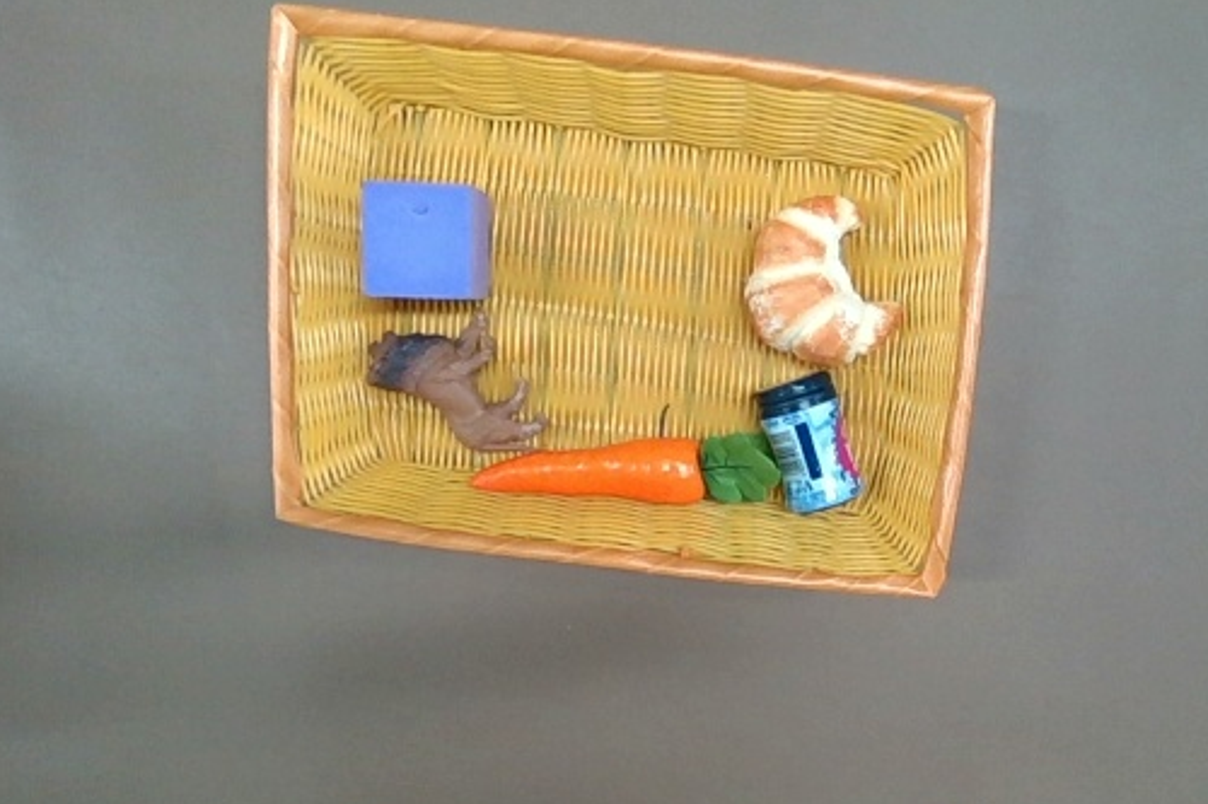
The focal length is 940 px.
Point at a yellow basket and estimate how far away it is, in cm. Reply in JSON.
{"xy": [636, 162], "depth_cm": 55.7}
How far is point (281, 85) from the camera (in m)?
0.48
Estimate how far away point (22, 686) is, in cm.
59.7
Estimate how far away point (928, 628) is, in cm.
59.9
